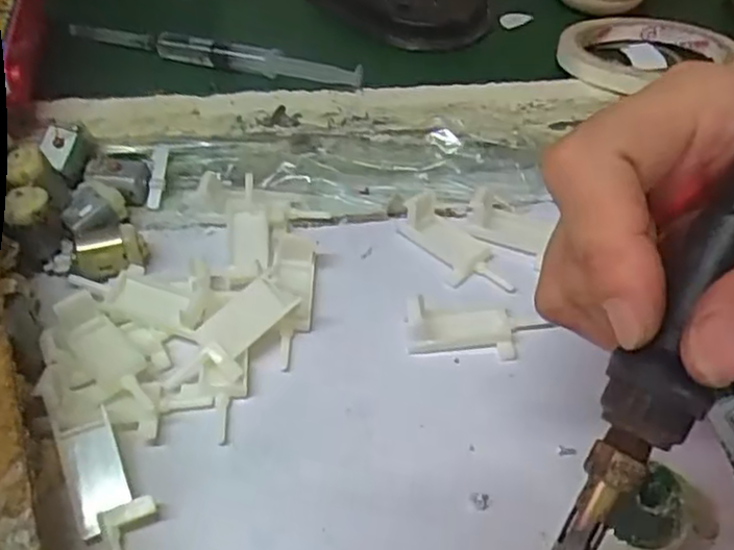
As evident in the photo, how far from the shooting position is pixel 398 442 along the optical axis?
26.2 cm

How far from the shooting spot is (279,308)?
0.278 m

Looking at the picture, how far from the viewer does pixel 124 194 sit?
12.91 inches

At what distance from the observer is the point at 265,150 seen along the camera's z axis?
1.133 feet

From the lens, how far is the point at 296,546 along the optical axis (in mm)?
234

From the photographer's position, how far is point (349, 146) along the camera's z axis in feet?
1.141

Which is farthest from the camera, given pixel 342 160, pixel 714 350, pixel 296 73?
pixel 296 73

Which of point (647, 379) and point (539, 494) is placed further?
point (539, 494)

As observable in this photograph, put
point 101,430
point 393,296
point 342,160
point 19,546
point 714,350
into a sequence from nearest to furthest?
point 714,350
point 19,546
point 101,430
point 393,296
point 342,160

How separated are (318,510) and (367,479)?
0.066ft

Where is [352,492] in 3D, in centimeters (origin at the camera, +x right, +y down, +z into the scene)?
(-0.5, 7.4, 24.8)

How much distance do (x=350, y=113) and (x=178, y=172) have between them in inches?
3.51

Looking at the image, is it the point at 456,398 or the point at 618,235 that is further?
the point at 456,398

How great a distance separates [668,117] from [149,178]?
0.790ft

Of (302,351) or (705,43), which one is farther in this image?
(705,43)

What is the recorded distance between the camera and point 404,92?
0.373m

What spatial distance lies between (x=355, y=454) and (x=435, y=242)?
107 millimetres

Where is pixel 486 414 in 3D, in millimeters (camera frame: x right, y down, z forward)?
(44, 51, 268)

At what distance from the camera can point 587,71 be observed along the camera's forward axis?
380 millimetres

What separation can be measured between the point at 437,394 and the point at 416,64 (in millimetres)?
235

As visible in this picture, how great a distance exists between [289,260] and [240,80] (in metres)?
0.142

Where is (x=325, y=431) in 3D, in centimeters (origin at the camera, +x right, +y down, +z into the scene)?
(-1.5, 5.7, 26.3)

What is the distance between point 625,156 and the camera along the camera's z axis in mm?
159
